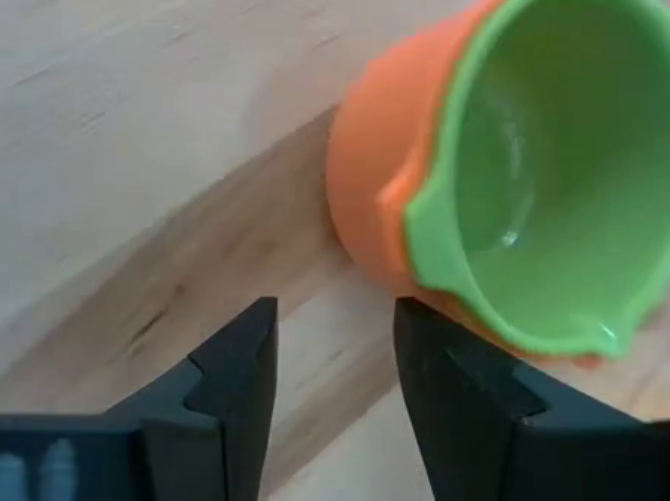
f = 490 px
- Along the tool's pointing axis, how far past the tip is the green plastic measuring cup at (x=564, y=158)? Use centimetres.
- 3.9 centimetres
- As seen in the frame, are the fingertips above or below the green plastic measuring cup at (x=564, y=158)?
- below
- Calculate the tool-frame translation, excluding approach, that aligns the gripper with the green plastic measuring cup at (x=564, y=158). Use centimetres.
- 6.5 centimetres right, 3.0 centimetres up
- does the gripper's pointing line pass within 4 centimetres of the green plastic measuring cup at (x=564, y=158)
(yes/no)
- no
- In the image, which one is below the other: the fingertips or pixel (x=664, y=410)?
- pixel (x=664, y=410)
